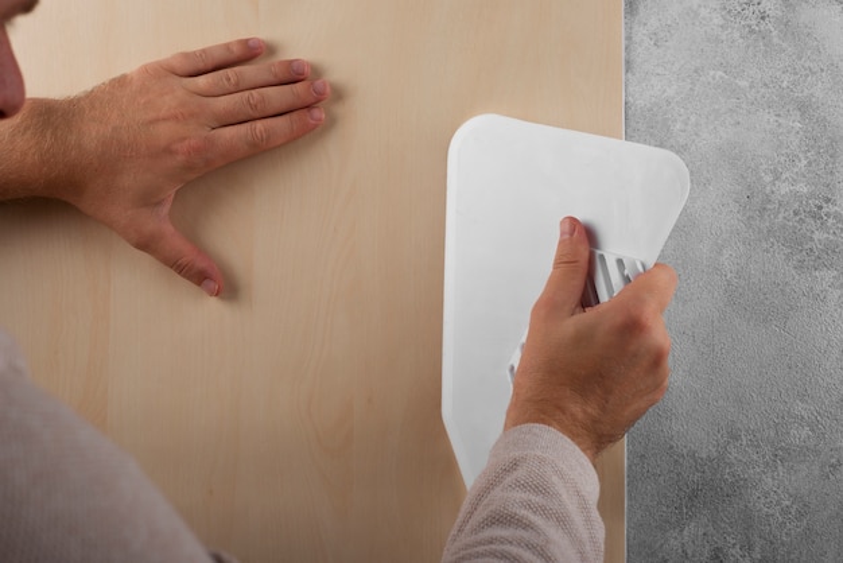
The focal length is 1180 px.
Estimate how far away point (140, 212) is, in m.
0.827
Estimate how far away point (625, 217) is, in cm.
82.0
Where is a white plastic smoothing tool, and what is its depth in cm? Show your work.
Location: (523, 249)
Edges: (442, 414), (598, 136)
Size in the image = sqrt((598 - 442)**2 + (414 - 136)**2) = 319 px
Real size ~ 22.5 cm
Depth = focal length * real size / size in the image = 1180 * 22.5 / 319 = 83.2 cm
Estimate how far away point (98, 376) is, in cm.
83.2
